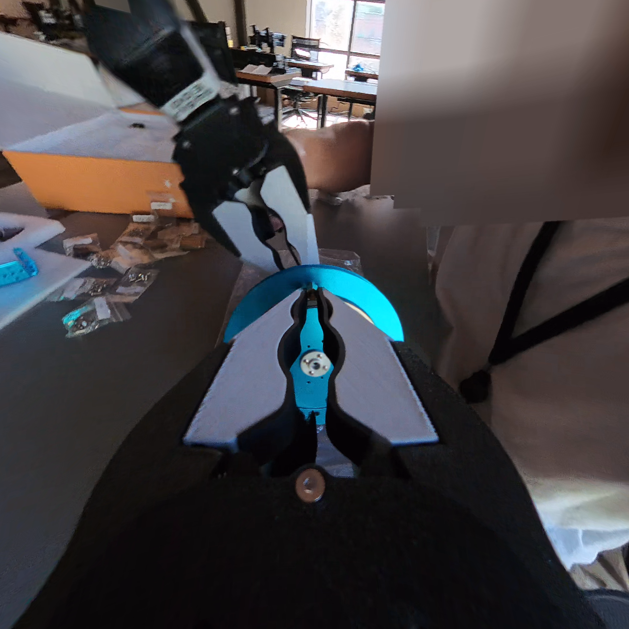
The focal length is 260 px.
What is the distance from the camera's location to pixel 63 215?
0.43 metres

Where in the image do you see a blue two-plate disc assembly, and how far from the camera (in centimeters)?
(360, 293), 16.1 centimeters

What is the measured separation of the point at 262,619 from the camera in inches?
1.46

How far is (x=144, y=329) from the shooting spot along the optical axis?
284 millimetres

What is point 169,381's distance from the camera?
0.25m

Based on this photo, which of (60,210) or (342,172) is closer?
(342,172)

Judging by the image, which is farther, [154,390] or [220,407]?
[154,390]

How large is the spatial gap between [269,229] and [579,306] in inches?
10.67

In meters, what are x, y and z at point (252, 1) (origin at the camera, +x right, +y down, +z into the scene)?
(-1.000, -5.018, 4.230)

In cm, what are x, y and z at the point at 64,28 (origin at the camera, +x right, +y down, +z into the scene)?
(-340.8, -390.3, 359.5)

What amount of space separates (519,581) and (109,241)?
502 mm

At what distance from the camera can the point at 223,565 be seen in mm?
42

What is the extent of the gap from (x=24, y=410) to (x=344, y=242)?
0.42 meters

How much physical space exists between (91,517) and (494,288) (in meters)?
0.37

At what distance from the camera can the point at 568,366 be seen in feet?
0.76

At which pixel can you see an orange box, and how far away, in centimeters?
(95,180), 40.2 centimeters

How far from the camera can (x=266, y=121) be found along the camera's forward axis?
19.5 centimetres

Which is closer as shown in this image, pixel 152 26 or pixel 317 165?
pixel 152 26

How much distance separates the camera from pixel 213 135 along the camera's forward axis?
7.63 inches
